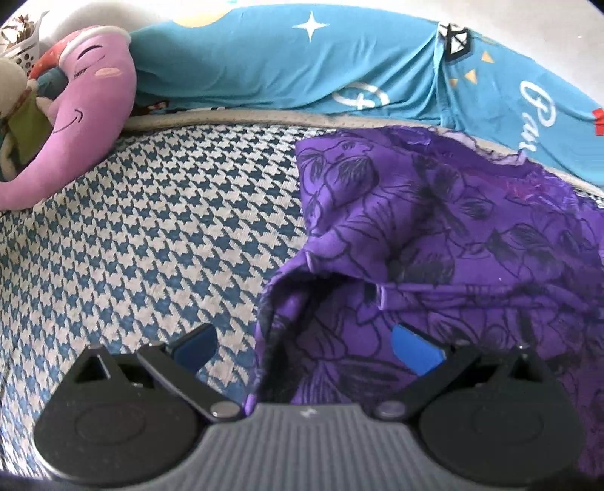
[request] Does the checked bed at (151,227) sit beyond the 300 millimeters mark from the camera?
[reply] no
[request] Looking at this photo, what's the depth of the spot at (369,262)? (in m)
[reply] 0.173 meters
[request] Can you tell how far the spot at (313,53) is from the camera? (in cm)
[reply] 31.0 centimeters
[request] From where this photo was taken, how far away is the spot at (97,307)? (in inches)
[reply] 7.1 inches
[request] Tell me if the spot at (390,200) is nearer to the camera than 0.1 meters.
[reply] no
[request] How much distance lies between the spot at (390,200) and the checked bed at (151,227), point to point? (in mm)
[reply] 211 millimeters
